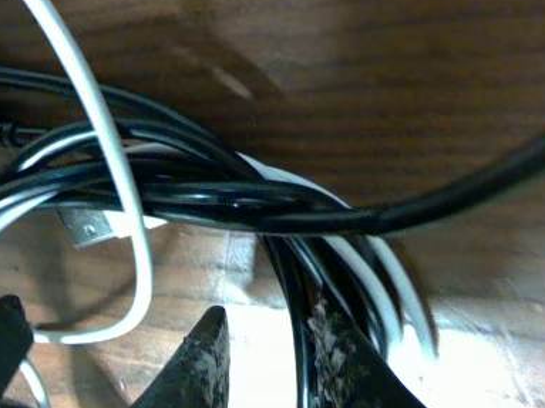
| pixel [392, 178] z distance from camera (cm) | 9.1 |
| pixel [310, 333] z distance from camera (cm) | 10.1 |
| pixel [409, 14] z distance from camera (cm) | 8.1 |
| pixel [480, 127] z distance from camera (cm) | 8.3 |
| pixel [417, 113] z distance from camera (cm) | 8.6 |
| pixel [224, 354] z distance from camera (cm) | 8.6 |
